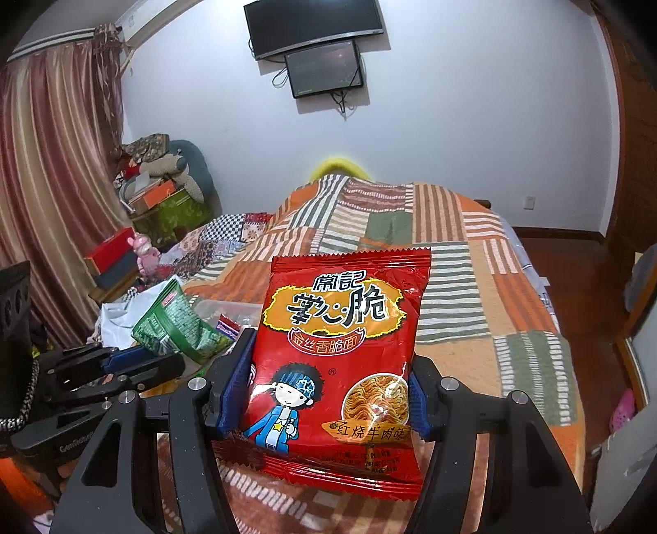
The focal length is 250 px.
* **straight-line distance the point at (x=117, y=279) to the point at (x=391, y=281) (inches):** 49.1
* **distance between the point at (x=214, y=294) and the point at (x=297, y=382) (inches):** 14.6
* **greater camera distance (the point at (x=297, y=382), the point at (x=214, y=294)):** point at (x=214, y=294)
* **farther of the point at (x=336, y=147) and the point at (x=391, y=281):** point at (x=336, y=147)
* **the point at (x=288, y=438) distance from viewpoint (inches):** 2.9
